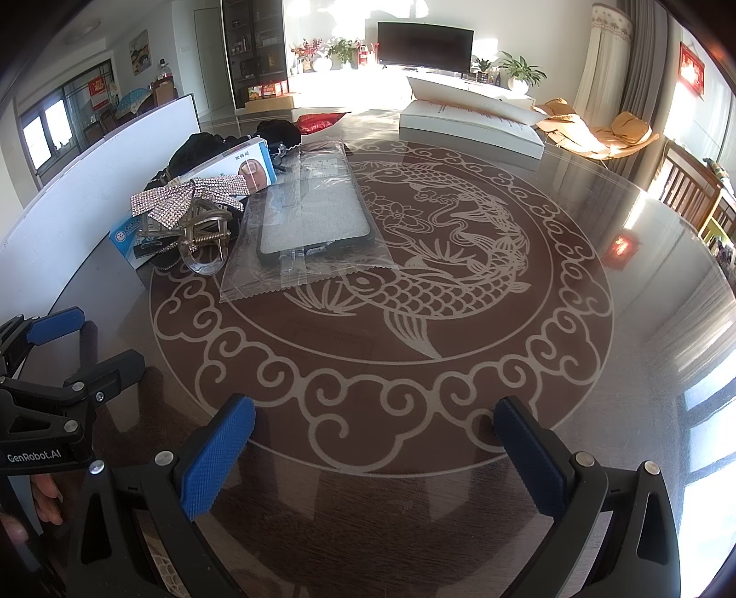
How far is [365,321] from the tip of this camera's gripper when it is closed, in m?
0.035

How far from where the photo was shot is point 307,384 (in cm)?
11.9

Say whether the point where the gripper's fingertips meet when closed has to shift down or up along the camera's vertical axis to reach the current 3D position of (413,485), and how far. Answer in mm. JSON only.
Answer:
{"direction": "down", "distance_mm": 28}

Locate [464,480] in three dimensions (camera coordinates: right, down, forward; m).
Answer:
(0.036, 0.065, 0.094)

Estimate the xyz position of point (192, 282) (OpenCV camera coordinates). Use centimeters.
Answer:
(-11.7, -2.2, 15.6)

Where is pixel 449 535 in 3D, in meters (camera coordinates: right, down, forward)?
(0.029, 0.083, 0.080)

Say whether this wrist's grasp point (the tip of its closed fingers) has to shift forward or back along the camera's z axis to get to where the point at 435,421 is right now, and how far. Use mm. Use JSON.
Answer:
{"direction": "back", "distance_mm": 20}

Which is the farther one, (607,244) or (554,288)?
(607,244)

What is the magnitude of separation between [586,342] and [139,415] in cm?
24.9

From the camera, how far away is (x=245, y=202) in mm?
192

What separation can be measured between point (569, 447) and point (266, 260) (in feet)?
0.636

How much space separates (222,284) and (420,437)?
138 mm

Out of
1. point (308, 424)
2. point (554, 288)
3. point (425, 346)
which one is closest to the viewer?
point (308, 424)

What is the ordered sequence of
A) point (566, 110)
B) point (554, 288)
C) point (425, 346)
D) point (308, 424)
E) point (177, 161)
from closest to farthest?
point (308, 424) < point (425, 346) < point (554, 288) < point (177, 161) < point (566, 110)

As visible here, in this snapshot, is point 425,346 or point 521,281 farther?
point 521,281

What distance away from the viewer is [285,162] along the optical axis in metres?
0.228

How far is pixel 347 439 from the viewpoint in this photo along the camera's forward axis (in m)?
0.105

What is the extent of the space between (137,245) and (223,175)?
0.284 feet

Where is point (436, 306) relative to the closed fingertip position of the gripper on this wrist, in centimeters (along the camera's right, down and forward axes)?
(3.2, -4.1, 1.4)

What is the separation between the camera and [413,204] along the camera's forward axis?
0.658ft

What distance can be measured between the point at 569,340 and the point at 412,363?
0.302 ft

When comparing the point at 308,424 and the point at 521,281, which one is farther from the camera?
the point at 521,281

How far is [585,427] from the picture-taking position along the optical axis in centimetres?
10.1

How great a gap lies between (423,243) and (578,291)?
0.111 meters

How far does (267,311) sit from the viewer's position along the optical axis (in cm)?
14.2

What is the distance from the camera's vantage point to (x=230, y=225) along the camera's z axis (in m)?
0.174

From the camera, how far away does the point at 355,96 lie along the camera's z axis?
2.136 metres
